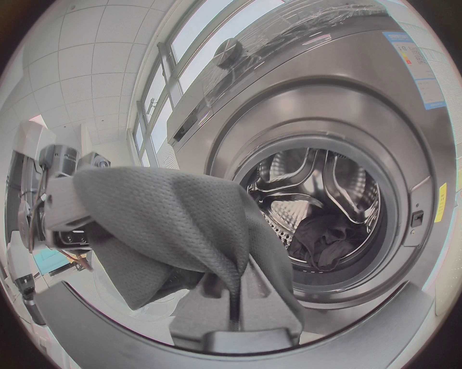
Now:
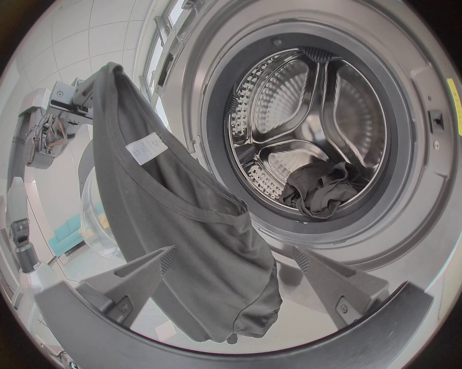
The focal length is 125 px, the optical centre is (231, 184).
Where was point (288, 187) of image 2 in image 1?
[296, 242]
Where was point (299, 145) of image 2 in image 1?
[301, 197]
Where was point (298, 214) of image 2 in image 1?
[306, 266]
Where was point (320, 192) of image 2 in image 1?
[326, 252]
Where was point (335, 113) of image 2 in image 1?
[334, 171]
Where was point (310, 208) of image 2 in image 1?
[317, 263]
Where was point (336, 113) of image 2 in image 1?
[335, 171]
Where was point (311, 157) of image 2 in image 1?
[311, 205]
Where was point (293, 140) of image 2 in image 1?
[296, 193]
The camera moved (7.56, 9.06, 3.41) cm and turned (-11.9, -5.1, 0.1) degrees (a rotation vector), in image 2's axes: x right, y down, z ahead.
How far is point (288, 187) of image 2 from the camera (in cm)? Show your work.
Same point in image 1: (296, 242)
Lens distortion: too large to triangulate
Depth by eye ~ 29.1 cm
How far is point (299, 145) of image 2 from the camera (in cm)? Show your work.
Same point in image 1: (301, 197)
Lens distortion: too large to triangulate
Depth by eye ~ 37.3 cm
